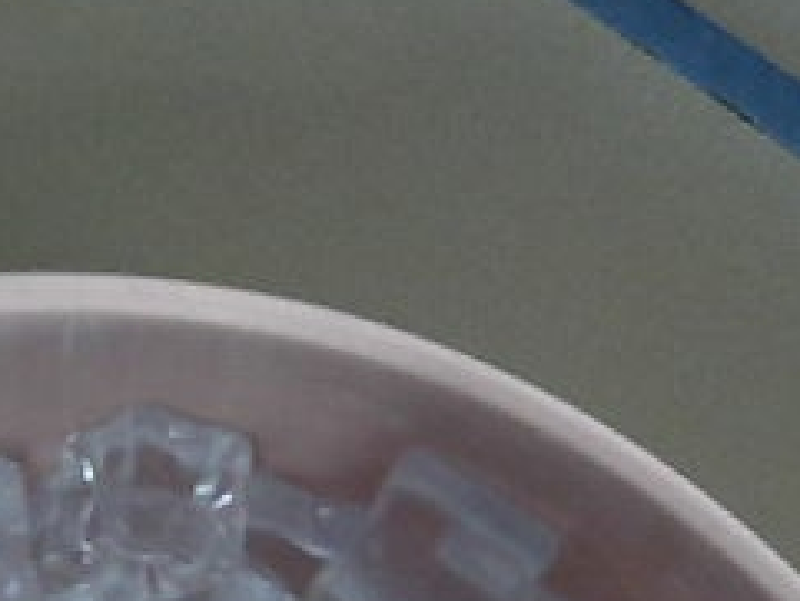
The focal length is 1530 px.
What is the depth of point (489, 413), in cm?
14.7
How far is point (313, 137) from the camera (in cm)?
24.2
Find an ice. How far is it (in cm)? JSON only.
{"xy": [147, 489], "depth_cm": 18.8}
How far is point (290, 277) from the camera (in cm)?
24.2
